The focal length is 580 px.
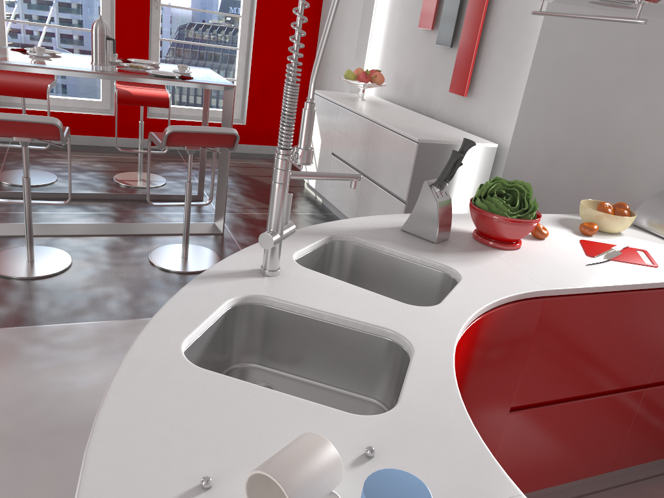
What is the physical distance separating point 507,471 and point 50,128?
8.09ft

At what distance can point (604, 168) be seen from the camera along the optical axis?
2823mm

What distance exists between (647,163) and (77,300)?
2.79 meters

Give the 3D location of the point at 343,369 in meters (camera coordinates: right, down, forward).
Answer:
(0.03, 0.27, 1.30)

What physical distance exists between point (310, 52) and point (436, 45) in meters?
1.97

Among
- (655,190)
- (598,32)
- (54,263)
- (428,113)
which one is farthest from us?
(428,113)

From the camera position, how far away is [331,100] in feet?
15.1

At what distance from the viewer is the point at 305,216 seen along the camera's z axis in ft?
14.9

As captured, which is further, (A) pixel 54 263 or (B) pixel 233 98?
(B) pixel 233 98

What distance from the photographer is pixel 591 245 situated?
78.3 inches

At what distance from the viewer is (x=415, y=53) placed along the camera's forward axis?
15.4 ft

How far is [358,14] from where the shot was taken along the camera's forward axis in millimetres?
5160

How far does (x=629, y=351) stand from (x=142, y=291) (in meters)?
2.30

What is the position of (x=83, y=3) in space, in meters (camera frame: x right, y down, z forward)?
(-2.24, -2.21, 5.19)

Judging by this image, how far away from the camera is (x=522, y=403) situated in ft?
5.70

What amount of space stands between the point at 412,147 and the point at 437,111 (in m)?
1.07

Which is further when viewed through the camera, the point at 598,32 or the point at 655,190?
the point at 598,32

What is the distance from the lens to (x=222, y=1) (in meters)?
5.63

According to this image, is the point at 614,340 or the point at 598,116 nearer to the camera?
the point at 614,340

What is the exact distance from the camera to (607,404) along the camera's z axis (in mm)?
1920

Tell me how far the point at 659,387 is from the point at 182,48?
512cm

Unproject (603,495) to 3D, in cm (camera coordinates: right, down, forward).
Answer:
(101, 91, 213)

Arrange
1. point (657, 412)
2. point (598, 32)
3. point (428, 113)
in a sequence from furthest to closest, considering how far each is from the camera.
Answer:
1. point (428, 113)
2. point (598, 32)
3. point (657, 412)
